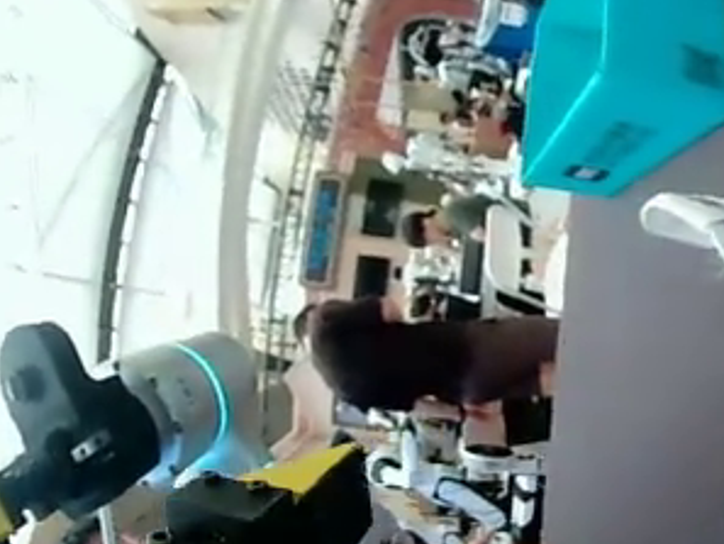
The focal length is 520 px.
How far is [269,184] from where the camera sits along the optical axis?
747.8cm

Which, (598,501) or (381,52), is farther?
(381,52)

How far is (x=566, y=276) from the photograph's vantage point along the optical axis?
0.899 meters

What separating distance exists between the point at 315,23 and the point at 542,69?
6.848m

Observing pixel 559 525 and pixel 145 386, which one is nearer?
pixel 145 386

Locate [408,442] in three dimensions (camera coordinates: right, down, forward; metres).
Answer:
(0.216, 0.935, 2.742)

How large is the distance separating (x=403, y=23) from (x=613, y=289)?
6.816m

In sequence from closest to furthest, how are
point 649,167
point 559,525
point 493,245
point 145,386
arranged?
point 145,386 < point 649,167 < point 559,525 < point 493,245

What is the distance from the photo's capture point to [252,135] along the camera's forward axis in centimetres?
705.8

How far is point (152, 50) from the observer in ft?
24.327

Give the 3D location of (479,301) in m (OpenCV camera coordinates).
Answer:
(0.577, 0.145, 2.492)

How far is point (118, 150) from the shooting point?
23.274 feet

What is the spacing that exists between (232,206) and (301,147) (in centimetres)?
127.4

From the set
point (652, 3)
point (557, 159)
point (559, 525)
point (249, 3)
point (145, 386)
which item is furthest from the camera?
point (249, 3)

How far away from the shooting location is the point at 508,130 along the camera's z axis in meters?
5.010

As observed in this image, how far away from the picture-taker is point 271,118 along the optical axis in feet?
23.847

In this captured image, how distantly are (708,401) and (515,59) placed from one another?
477.4 centimetres

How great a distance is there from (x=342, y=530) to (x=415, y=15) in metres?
7.312

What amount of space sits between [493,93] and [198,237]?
473.2 centimetres

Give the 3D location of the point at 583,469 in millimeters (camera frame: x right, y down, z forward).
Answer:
(321, 309, 693)

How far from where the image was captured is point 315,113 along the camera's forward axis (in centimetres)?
707.9

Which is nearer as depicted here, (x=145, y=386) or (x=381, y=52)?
(x=145, y=386)

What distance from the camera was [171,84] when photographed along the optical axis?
24.251ft
